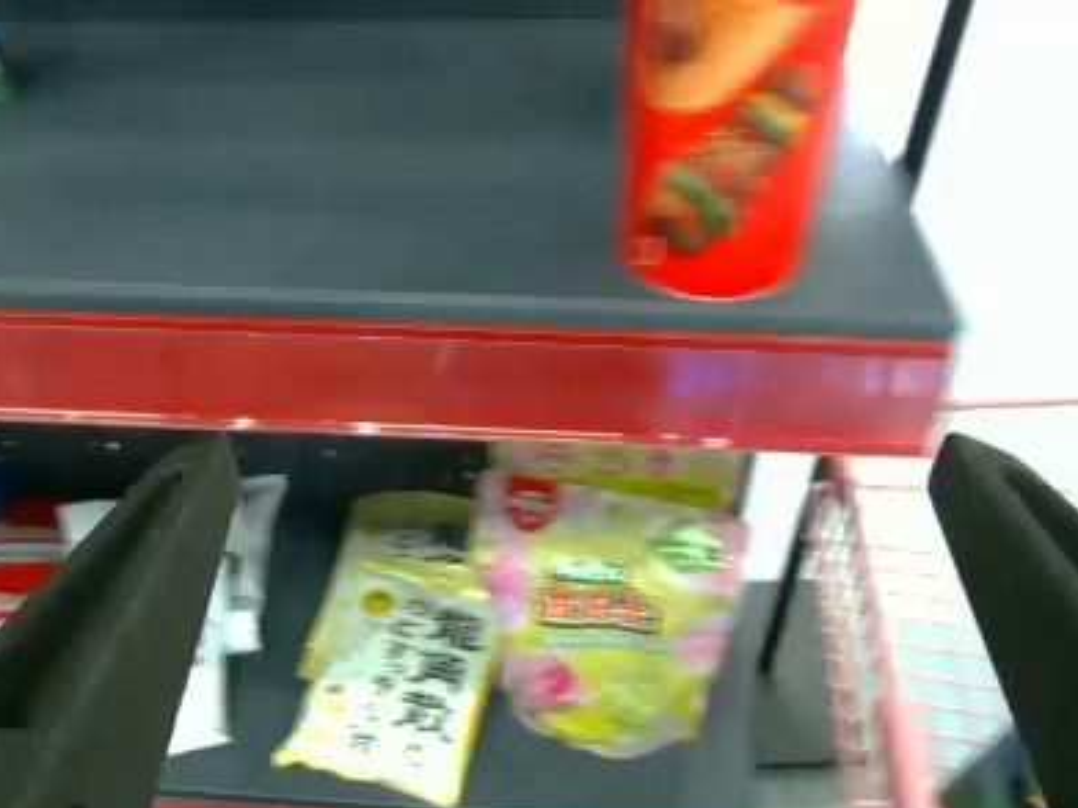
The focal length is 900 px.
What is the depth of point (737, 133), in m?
0.267
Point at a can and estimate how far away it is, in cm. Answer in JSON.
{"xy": [729, 59], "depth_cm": 25.3}
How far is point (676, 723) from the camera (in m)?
0.640
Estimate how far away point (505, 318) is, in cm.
30.6
